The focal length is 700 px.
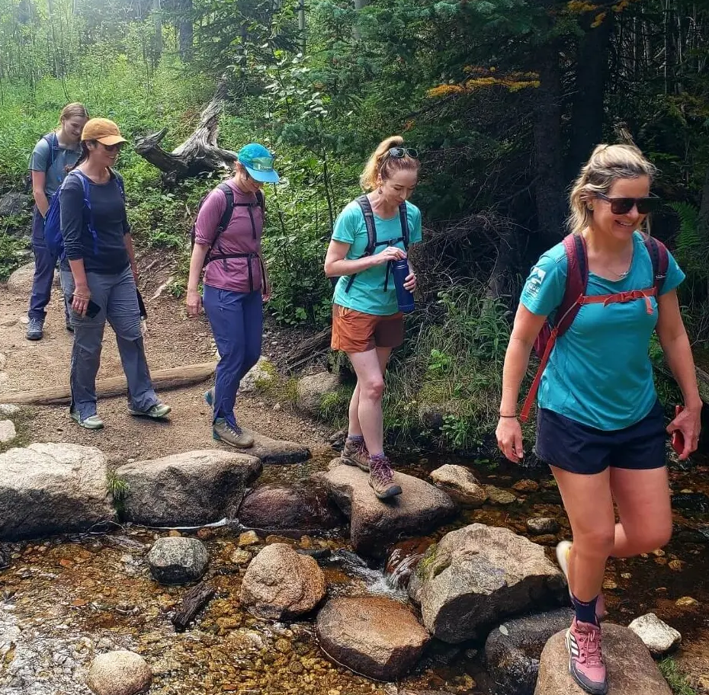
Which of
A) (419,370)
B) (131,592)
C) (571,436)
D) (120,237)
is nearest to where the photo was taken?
(571,436)

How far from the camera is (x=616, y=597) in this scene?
13.9 feet

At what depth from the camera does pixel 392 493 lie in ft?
15.9

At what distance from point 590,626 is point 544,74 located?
5.64 m

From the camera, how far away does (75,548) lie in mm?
4649

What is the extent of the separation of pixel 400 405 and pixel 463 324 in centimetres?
108

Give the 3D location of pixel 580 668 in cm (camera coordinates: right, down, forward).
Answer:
(100, 142, 308)

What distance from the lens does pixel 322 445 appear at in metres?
6.51

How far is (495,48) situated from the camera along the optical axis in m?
6.64

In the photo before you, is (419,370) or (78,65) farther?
(78,65)

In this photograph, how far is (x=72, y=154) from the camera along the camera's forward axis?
7.37 metres

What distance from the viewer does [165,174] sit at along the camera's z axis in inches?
471

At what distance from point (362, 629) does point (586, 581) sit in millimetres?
1360

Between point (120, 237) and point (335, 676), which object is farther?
point (120, 237)

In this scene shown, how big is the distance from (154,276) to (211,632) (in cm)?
726

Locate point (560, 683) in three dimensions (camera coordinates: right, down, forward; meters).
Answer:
(0.91, 1.49, 3.09)

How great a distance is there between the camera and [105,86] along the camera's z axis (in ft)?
59.3

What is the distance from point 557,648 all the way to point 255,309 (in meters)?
3.52

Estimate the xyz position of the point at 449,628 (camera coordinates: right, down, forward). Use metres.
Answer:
(0.53, 1.57, 3.89)

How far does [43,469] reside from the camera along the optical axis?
4854 mm

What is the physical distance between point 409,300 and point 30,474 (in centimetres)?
284

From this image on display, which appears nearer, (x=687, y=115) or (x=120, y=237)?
(x=120, y=237)

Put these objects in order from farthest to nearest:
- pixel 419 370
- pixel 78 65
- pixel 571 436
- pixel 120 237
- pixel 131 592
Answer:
1. pixel 78 65
2. pixel 419 370
3. pixel 120 237
4. pixel 131 592
5. pixel 571 436
